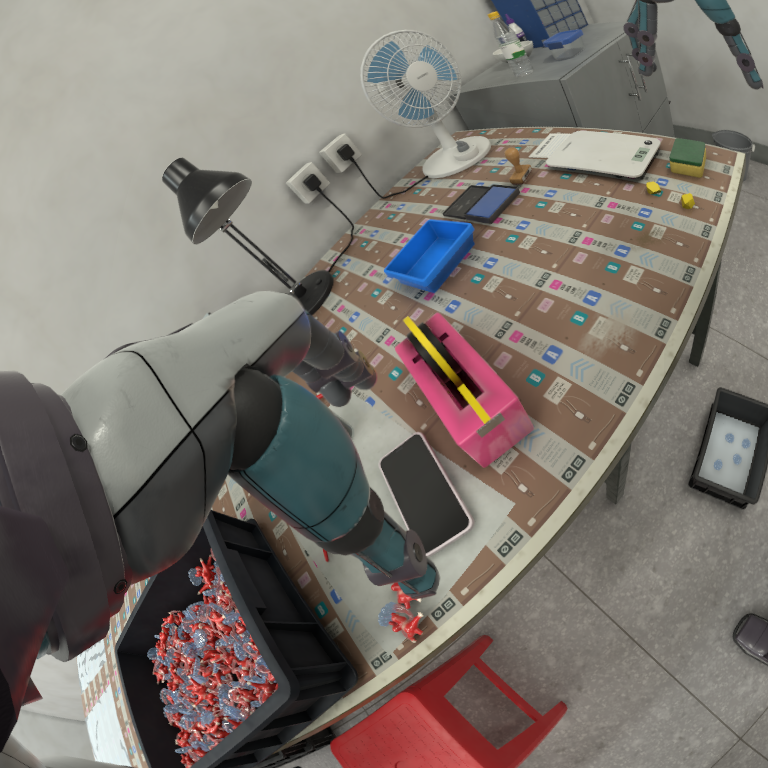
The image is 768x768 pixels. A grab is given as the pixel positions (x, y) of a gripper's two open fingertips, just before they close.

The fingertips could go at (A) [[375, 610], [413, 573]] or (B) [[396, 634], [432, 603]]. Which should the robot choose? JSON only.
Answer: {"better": "B", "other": "misses"}

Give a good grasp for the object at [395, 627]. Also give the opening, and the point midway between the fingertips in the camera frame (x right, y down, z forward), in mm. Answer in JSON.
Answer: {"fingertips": [[405, 603], [418, 645]], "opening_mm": 54, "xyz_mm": [32, 272, 339]}

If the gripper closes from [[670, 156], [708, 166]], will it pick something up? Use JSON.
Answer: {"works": true}

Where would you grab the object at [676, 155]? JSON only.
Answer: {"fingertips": [[668, 162], [708, 168]]}

